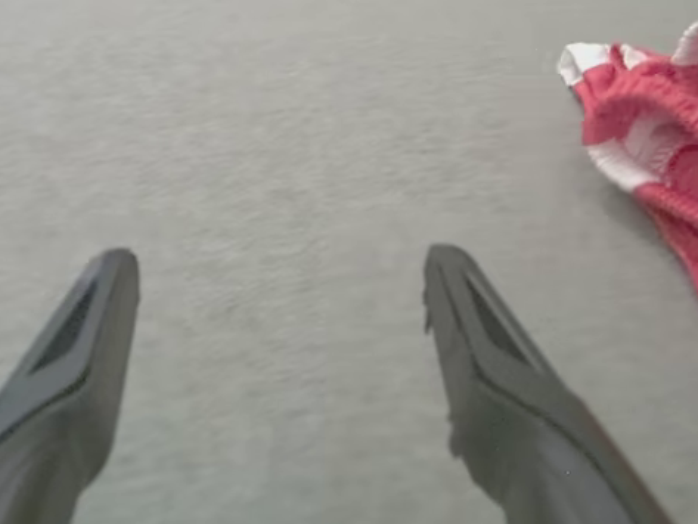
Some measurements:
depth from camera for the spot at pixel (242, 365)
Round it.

16 cm.

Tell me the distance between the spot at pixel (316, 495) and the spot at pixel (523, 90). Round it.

18 cm.

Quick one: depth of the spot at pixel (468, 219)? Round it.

21 cm.

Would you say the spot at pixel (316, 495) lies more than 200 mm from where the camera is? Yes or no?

No.

